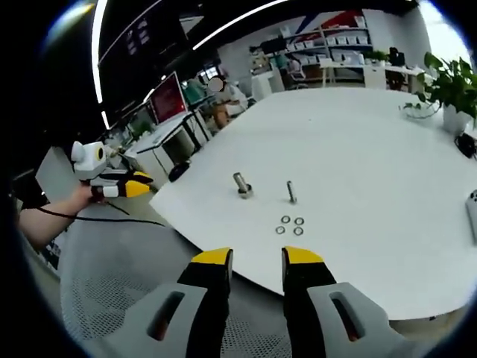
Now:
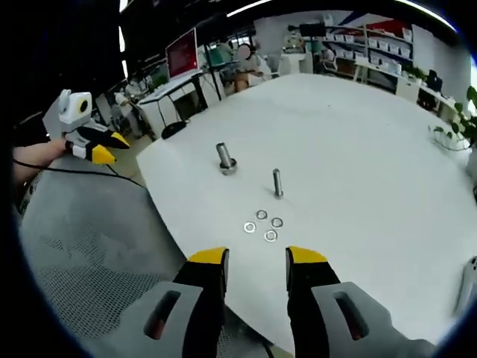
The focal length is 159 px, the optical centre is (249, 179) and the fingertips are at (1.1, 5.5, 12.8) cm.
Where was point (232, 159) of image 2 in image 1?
[247, 184]
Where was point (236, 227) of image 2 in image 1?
[269, 233]
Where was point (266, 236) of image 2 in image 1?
[295, 233]
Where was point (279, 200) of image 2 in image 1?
[294, 205]
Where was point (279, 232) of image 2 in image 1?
[303, 228]
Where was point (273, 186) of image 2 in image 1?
[289, 195]
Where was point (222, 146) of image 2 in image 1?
[238, 175]
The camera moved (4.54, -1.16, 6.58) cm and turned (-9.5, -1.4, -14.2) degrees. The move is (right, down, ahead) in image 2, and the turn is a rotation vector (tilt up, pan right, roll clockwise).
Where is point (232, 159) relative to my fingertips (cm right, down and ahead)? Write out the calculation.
Same point in image 1: (247, 184)
Lens distortion: small
Corrected for the turn = (247, 184) rotated by (9.5, 1.4, 14.2) degrees = (253, 158)
Shift in x = 253 − 232 = 21 px
Pixels from centre = 253 − 249 = 4 px
Depth = (focal length × move right − pixels from centre × move ahead) ÷ shift = (159 × 4.54 − 4 × 6.58) ÷ 21 = (721.86 − 26.32) ÷ 21 = 695.54 ÷ 21 = 33.1 cm
Right of the camera = (x − centre x) × depth ÷ focal length = (232 − 249) × 33.1 ÷ 159 = -3.5 cm
Down from the camera = (y − centre y) × depth ÷ focal length = (159 − 179) × 33.1 ÷ 159 = -4.2 cm
Offset = (right, down, depth) − fingertips = (-3.5, -4.2, 33.1) − (1.1, 5.5, 12.8) = (-4.6, -9.7, 20.3) cm
Between the fingers? no
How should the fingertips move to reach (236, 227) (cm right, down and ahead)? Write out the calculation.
Same point in image 1: (269, 233)
Lens distortion: small
Corrected for the turn = (269, 233) rotated by (9.5, 1.4, 14.2) degrees = (262, 209)
Shift in x = 262 − 236 = 26 px
Pixels from centre = 262 − 249 = 13 px
Depth = (focal length × move right − pixels from centre × move ahead) ÷ shift = (159 × 4.54 − 13 × 6.58) ÷ 26 = (721.86 − 85.54) ÷ 26 = 636.32 ÷ 26 = 24.5 cm
Right of the camera ≈ -2.1 cm
Down from the camera ≈ 7.7 cm
Offset = (right, down, depth) − fingertips = (-2.1, 7.7, 24.5) − (1.1, 5.5, 12.8) = (-3.2, 2.2, 11.7) cm
Between the fingers? no
